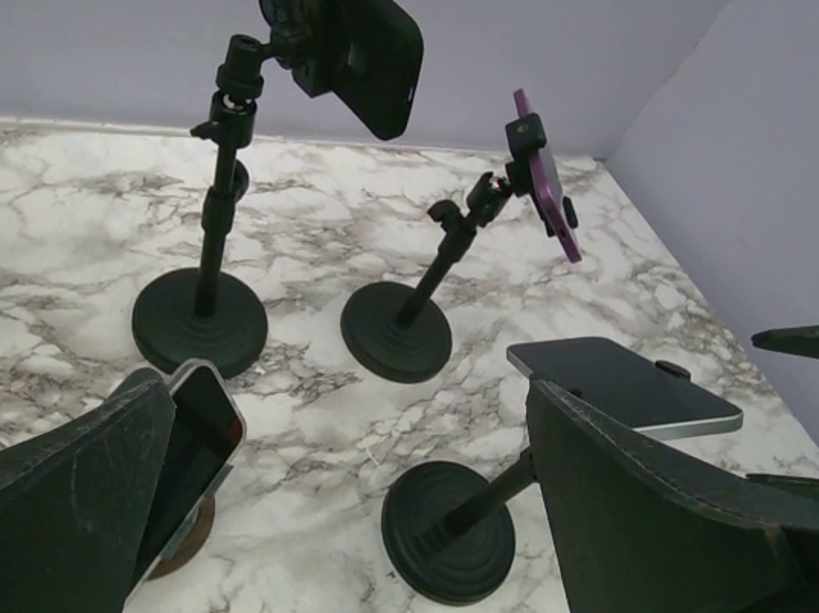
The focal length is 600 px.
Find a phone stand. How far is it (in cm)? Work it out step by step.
Pixel: (447, 525)
Edge pixels: (453, 463), (472, 602)
Span in pixels = sqrt((472 - 453)**2 + (602 - 463)**2) = 140 px
Physical span ~ 10.7 cm
Depth = focal length * physical span / span in pixels = 600 * 10.7 / 140 = 45.9 cm
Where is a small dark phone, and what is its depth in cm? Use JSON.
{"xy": [365, 57], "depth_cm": 32.8}
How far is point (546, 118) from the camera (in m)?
0.862
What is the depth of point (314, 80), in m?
0.368
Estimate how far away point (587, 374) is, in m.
0.322
